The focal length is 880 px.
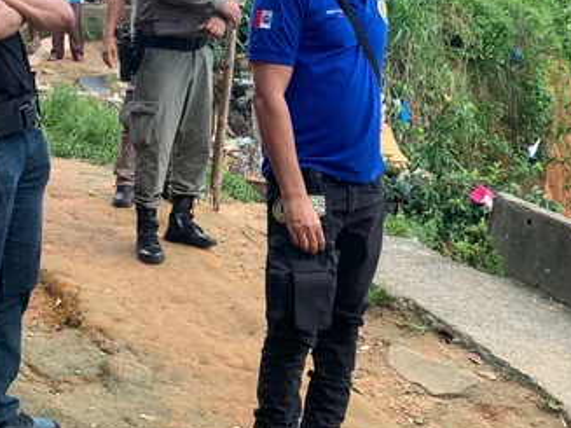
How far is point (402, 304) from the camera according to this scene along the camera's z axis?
489 cm

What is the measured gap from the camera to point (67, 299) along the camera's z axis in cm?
385

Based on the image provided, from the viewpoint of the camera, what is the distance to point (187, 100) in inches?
179

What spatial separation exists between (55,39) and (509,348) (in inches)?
319

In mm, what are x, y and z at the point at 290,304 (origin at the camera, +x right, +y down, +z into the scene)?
(14, 251, 2445)

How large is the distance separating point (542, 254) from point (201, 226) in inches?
85.6

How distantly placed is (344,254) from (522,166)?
6.14m

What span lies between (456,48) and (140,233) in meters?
6.43

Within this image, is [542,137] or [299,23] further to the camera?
[542,137]

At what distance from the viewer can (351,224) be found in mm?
2621

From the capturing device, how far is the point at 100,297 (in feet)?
12.8

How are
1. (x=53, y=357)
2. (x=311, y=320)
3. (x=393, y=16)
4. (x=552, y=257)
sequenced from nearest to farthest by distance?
(x=311, y=320) → (x=53, y=357) → (x=552, y=257) → (x=393, y=16)

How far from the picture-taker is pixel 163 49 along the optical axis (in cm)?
440

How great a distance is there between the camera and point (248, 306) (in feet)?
14.0

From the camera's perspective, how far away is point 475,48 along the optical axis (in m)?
9.98

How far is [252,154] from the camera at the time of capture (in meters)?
7.44

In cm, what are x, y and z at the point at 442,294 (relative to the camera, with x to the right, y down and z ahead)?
(92, 47, 515)

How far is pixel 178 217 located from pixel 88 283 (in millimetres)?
899

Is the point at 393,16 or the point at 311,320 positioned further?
the point at 393,16

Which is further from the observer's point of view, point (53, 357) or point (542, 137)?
point (542, 137)

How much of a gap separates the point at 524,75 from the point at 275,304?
832 cm

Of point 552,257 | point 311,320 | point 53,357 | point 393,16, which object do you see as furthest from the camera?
point 393,16

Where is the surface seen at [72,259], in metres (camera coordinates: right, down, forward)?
(-1.04, 0.22, 4.31)
